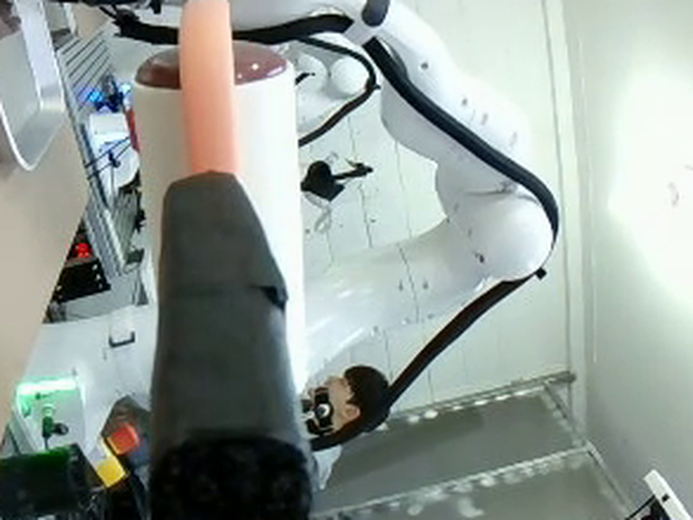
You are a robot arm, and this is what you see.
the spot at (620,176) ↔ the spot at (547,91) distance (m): 0.69
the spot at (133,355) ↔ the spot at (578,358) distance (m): 3.93
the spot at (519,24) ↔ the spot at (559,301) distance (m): 1.50
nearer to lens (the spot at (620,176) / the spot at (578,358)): spot at (620,176)
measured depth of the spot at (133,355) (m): 1.04
